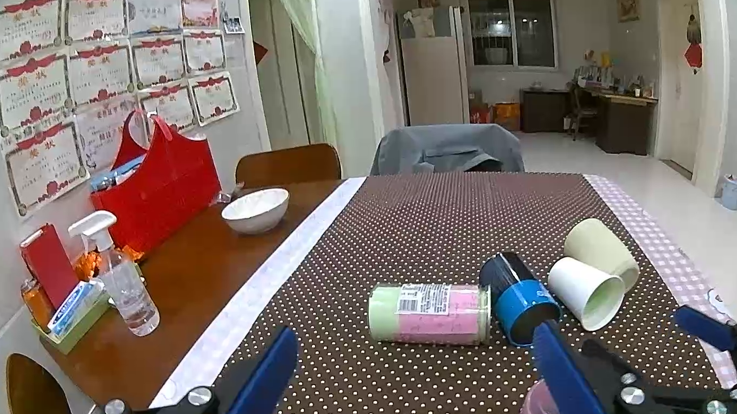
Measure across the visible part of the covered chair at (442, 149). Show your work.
Physical size: about 50.2 cm
Edge pixels: (375, 151), (520, 147)
Size in the image = sqrt((520 - 375)^2 + (151 - 147)^2) = 145 px
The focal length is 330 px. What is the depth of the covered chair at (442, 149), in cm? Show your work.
Distance from the camera = focal length * physical size / size in the image = 330 * 50.2 / 145 = 114.2 cm
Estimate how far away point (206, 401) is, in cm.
6.7
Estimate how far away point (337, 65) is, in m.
2.220
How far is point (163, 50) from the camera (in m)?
0.812
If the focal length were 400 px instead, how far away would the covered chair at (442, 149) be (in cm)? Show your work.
Distance from the camera = focal length * physical size / size in the image = 400 * 50.2 / 145 = 138.5 cm
